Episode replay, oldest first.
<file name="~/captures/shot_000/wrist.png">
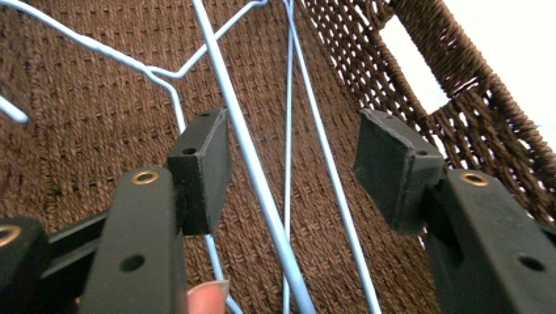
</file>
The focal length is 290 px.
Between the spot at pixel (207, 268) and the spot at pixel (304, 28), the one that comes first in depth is the spot at pixel (207, 268).
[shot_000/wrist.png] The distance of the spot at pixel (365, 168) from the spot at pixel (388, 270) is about 15.0 cm.
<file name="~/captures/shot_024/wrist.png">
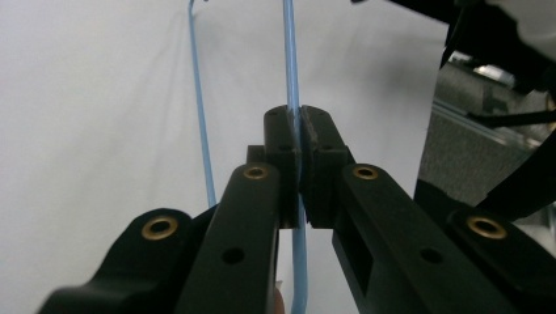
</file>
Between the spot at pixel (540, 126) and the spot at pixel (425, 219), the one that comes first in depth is the spot at pixel (425, 219).
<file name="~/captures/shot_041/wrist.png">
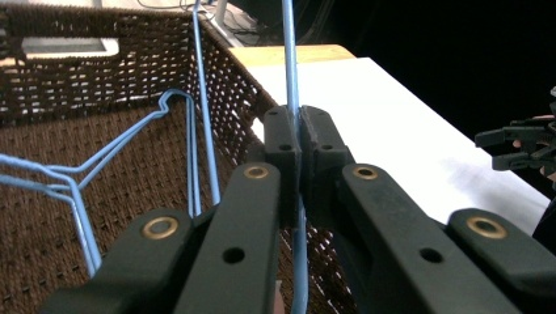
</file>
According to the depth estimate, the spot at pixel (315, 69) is 60.9 cm from the camera.
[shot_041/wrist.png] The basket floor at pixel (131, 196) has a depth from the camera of 27.9 cm.
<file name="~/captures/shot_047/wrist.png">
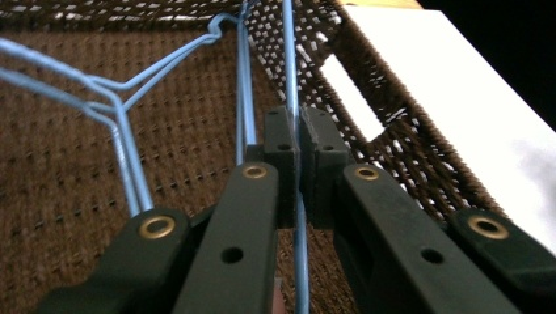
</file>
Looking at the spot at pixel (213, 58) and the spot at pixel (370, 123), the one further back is the spot at pixel (370, 123).
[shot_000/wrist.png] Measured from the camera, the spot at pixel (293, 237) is 21.3 cm away.
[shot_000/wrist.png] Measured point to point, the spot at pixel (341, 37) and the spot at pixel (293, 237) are 19.0 cm apart.
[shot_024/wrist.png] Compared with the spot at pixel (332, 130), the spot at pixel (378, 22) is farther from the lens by 27.7 cm.
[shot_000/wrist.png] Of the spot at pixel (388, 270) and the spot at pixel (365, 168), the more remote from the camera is the spot at pixel (388, 270).
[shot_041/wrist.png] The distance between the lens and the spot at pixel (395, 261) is 5.3 cm.
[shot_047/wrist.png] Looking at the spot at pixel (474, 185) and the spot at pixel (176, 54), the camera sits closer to the spot at pixel (474, 185).
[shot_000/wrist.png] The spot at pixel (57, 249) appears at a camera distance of 6.7 cm.
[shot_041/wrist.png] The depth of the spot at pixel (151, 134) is 34.0 cm.
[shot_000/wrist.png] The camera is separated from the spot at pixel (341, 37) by 27.0 cm.
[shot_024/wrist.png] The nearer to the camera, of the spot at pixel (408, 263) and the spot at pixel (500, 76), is the spot at pixel (408, 263).
